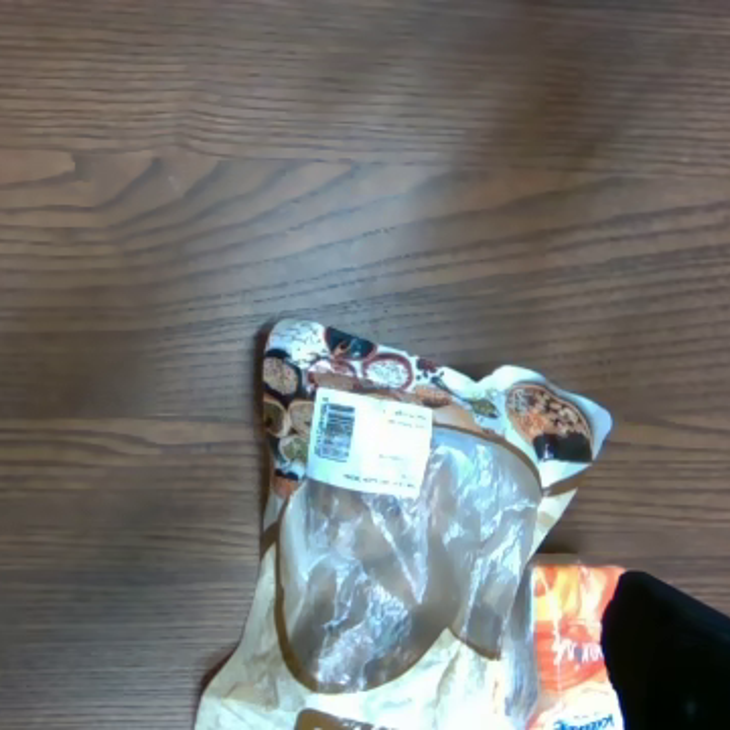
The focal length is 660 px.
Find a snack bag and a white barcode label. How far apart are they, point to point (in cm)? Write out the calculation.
Snack bag: at (422, 455), depth ~ 27.1 cm
White barcode label: at (370, 439), depth ~ 27.1 cm
Difference across the image ~ 2.3 cm
Depth difference = 27.1 - 27.1 = 0.0 cm
Distance = sqrt(difference across the image**2 + depth difference**2) = sqrt(2.3**2 + 0.0**2) = 2.3 cm
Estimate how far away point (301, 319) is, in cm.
31.3
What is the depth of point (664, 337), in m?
0.332
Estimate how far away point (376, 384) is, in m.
0.274
